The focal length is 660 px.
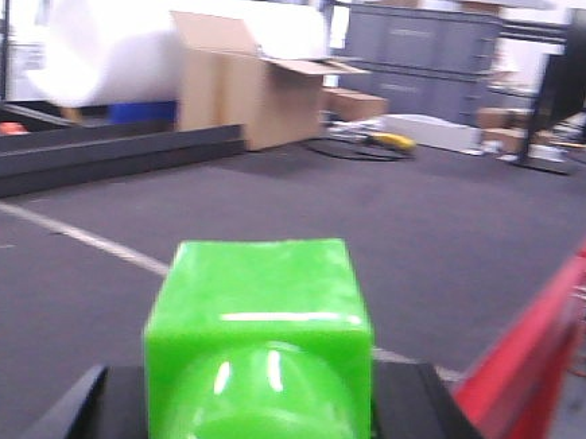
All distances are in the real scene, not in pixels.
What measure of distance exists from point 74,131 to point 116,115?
0.324 meters

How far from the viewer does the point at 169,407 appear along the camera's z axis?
93 mm

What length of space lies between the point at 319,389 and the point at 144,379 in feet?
0.110

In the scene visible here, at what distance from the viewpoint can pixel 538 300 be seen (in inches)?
40.43

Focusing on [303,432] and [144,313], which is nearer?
[303,432]

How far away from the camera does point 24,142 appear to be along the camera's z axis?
1417mm

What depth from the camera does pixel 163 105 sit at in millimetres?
1999

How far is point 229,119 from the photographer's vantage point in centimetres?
174.4

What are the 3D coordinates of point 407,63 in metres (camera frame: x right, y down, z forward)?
(0.418, -0.572, 2.477)

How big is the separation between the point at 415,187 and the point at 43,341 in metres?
1.056

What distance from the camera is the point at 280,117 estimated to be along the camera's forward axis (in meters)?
1.833

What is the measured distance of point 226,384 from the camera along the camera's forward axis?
0.090 m

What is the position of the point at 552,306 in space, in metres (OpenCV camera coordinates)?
(0.393, 0.132, 1.044)

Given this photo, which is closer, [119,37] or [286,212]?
[286,212]

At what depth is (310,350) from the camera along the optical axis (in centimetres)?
9.7

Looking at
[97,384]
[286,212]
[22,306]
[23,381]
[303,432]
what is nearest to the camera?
[303,432]

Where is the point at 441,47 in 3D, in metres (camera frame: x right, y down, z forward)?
(0.527, -0.615, 2.423)

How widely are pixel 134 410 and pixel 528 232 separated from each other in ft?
4.344

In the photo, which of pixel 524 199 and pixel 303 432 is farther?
pixel 524 199

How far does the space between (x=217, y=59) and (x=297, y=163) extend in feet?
1.113

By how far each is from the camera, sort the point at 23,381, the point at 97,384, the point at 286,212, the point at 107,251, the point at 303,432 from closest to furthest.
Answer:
the point at 303,432
the point at 97,384
the point at 23,381
the point at 107,251
the point at 286,212

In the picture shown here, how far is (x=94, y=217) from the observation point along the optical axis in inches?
45.12

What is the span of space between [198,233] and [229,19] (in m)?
1.038
